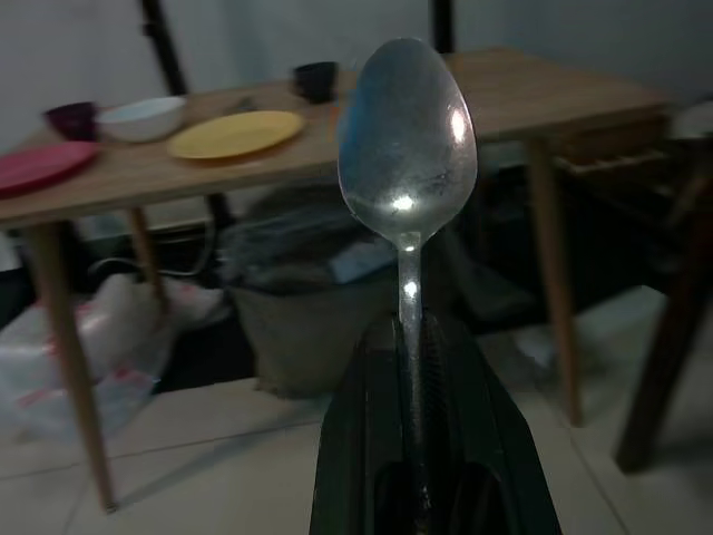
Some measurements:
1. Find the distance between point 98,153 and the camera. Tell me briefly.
Somewhere near 77.7 cm.
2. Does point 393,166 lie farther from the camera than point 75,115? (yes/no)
no
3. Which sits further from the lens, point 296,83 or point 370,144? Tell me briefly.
Probably point 296,83.
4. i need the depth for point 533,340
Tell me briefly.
109.9 cm, roughly.
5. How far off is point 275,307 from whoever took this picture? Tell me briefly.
Close to 90.5 cm.
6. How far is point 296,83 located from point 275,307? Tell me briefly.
It comes to 43.2 cm.
